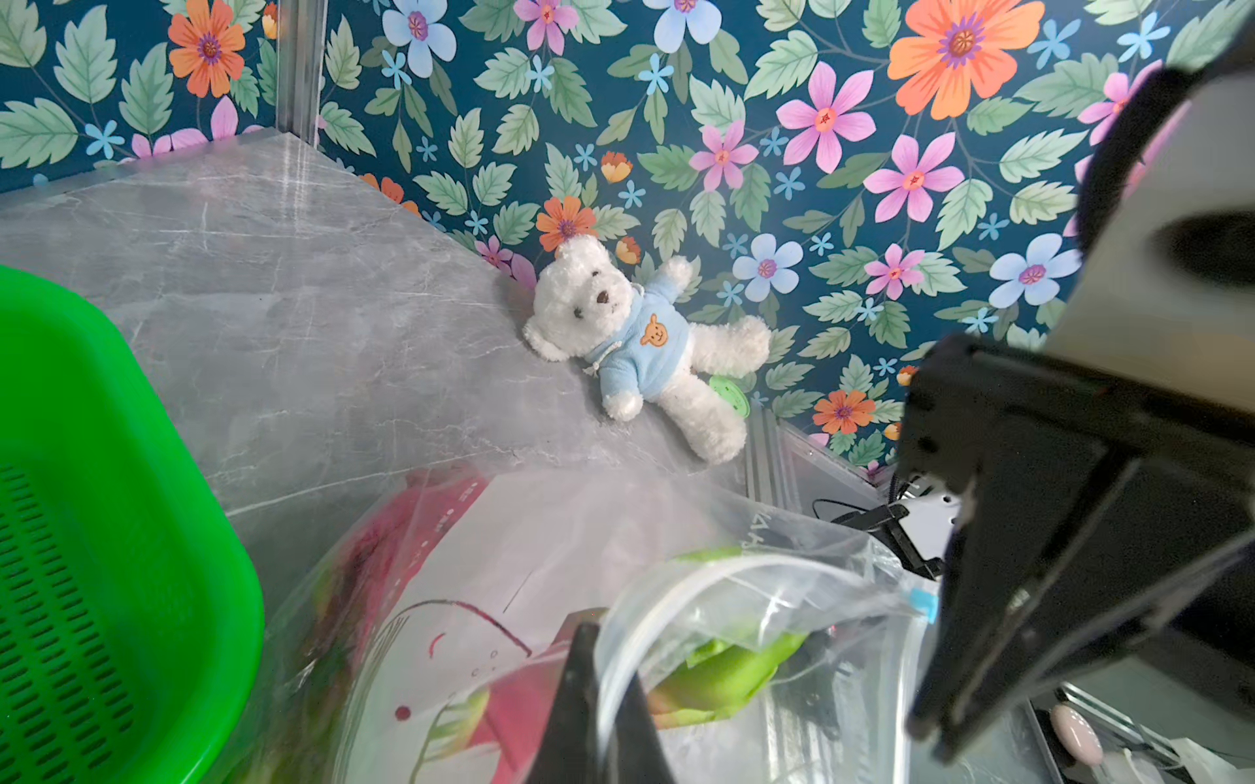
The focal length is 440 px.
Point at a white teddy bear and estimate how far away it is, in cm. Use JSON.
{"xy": [603, 319], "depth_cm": 49.8}
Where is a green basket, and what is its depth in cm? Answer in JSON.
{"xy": [128, 578], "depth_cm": 22.9}
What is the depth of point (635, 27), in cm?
47.3
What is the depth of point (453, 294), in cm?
51.8
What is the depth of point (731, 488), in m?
0.550
